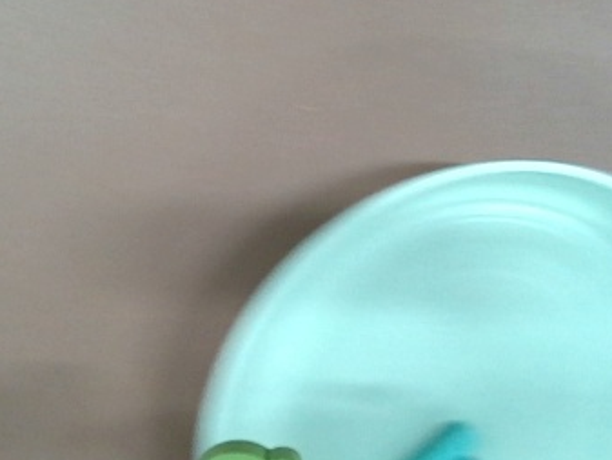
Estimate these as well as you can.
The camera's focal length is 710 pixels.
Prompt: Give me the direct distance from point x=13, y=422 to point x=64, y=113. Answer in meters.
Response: 0.106 m.

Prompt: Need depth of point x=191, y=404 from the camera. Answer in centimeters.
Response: 24.2 cm.

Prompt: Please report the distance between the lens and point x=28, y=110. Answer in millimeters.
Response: 218 mm.

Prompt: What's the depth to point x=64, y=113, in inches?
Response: 8.7 in.

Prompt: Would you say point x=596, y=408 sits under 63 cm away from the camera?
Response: Yes.

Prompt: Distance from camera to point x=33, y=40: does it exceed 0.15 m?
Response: Yes.

